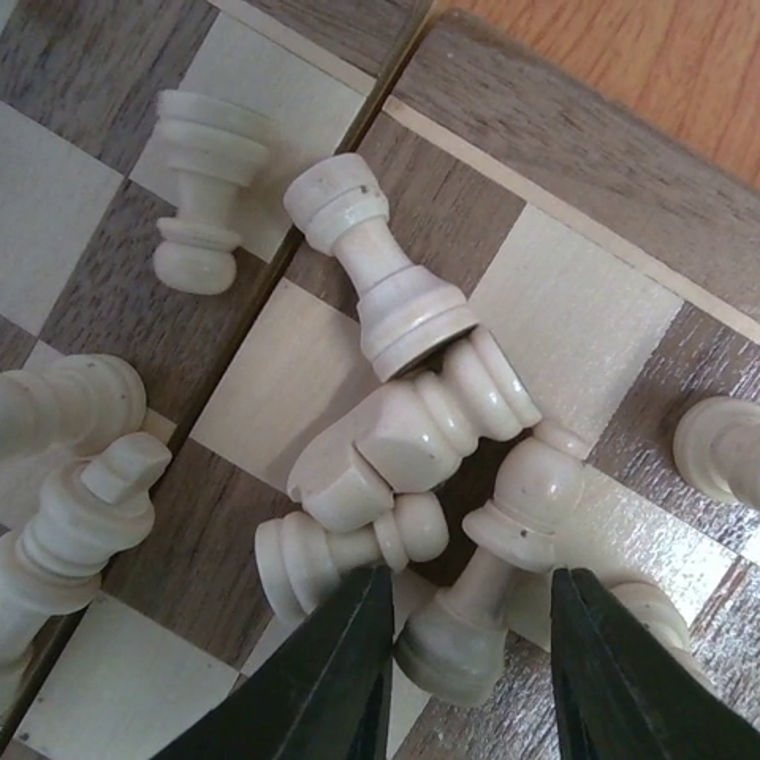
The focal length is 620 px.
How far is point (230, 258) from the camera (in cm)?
9.8
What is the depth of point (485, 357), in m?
0.09
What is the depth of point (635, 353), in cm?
10.0
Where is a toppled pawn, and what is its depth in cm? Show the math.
Pixel: (216, 138)
Endpoints: (190, 291), (218, 100)
Size in pixels = √((218 - 190)² + (291 - 100)²) = 193 px
Physical size ≈ 2.8 cm
Distance from the camera = focal length × physical size / size in pixels = 620 × 2.8 / 193 = 9.0 cm
